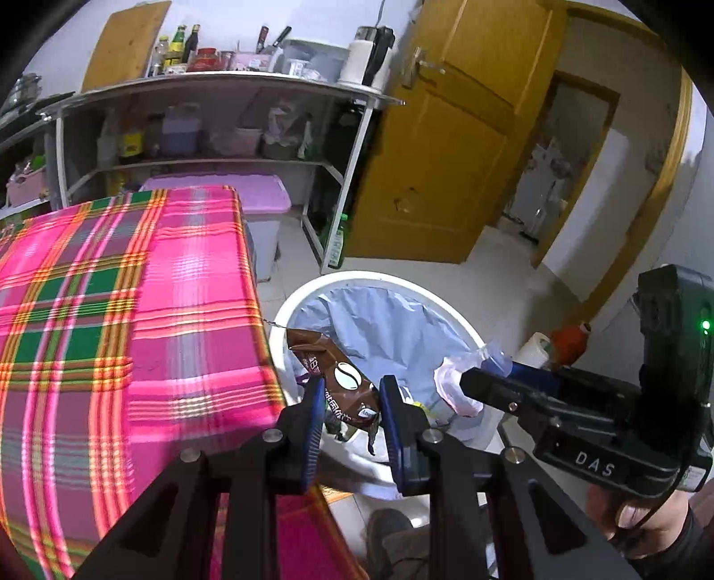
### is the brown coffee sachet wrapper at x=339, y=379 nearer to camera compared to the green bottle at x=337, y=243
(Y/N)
Y

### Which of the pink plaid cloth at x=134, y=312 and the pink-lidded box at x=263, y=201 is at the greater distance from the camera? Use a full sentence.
For the pink plaid cloth at x=134, y=312 versus the pink-lidded box at x=263, y=201, the deeper object is the pink-lidded box.

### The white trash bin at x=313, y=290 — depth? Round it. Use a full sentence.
The z-distance from the camera to the white trash bin at x=313, y=290 is 28 cm.

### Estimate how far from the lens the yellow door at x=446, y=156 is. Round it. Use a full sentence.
The distance between the lens and the yellow door at x=446, y=156 is 102 cm.

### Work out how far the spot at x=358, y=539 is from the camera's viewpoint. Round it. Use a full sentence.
The spot at x=358, y=539 has a depth from the camera of 46 cm.

